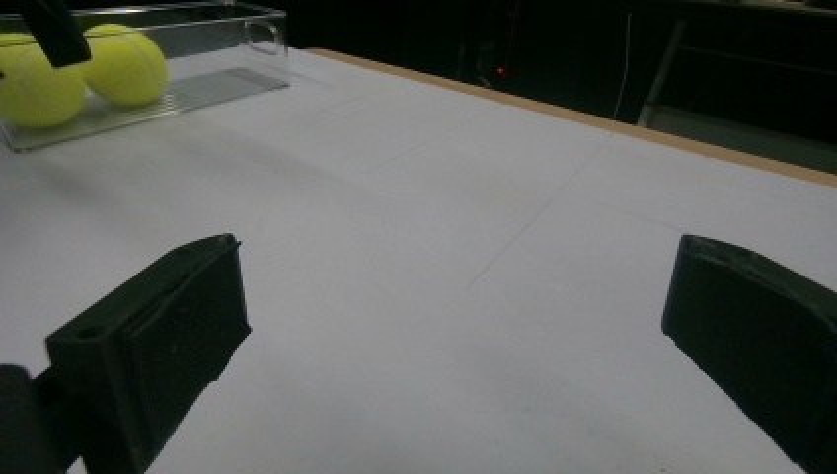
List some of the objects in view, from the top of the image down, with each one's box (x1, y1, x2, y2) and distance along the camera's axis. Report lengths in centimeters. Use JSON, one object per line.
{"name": "clear plastic container", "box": [0, 2, 290, 150], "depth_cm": 38.3}
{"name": "yellow tennis ball", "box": [81, 24, 168, 107], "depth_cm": 33.2}
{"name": "yellow tennis ball", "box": [0, 34, 85, 126], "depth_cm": 29.5}

